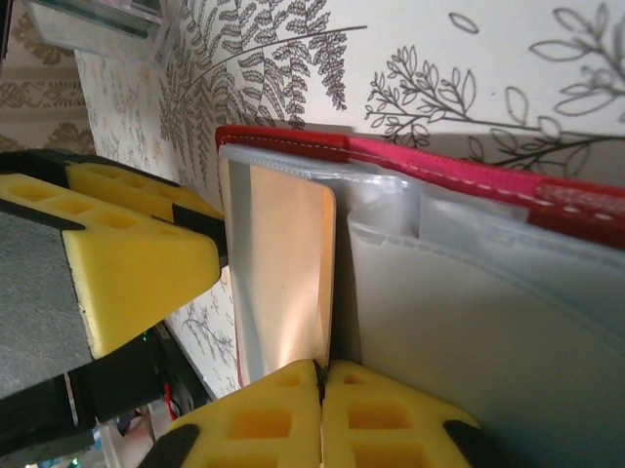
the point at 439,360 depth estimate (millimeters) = 67
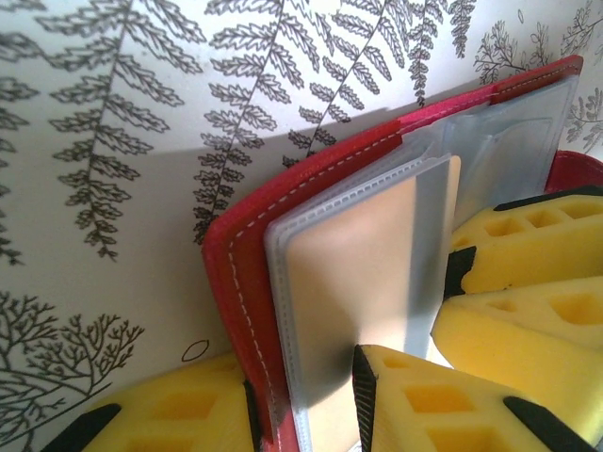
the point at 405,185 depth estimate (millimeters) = 80
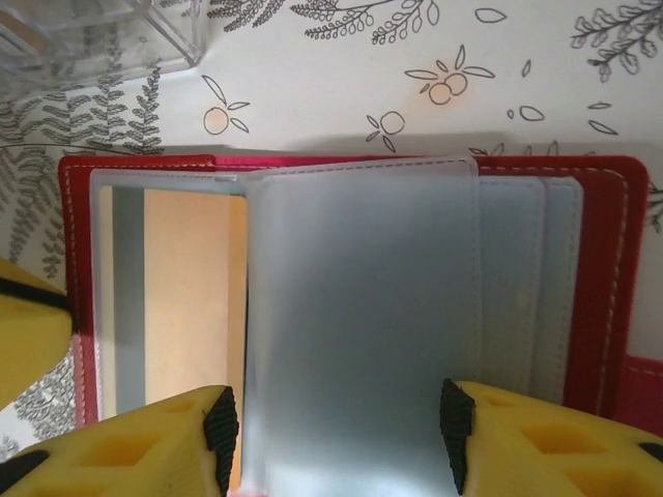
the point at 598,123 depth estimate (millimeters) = 83
